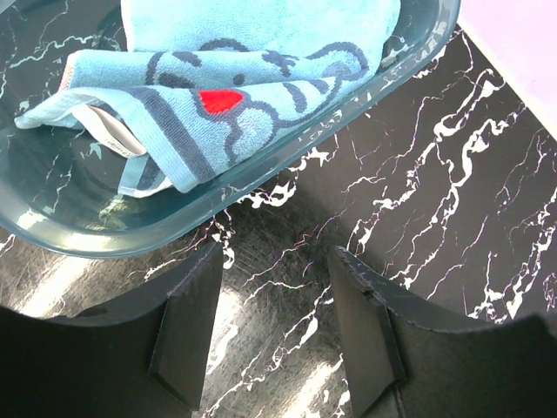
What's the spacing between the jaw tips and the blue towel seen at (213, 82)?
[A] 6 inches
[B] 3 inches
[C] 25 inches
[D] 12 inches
A
